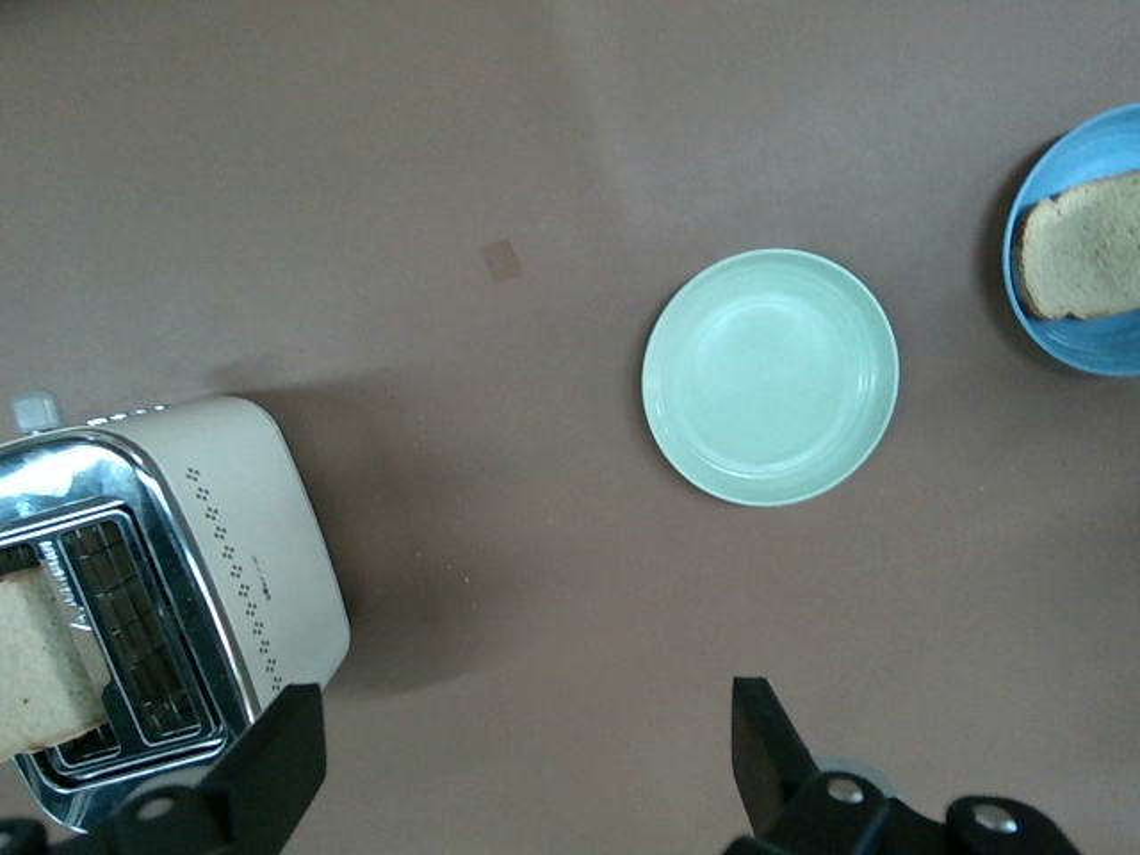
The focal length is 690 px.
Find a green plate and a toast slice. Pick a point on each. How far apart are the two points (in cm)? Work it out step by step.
Green plate: at (770, 374), depth ≈ 55.0 cm
Toast slice: at (1078, 244), depth ≈ 51.3 cm
Difference in the image plane ≈ 24.1 cm
Depth difference = 55.0 − 51.3 = 3.7 cm
Distance = √(difference in the image plane² + depth difference²) = √(24.1² + 3.7²) = 24.4 cm
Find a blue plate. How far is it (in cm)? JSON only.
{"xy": [1101, 146], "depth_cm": 51.7}
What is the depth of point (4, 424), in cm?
56.5
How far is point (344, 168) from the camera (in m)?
0.528
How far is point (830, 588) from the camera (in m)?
0.588
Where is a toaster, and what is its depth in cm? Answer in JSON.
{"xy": [168, 521], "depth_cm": 39.1}
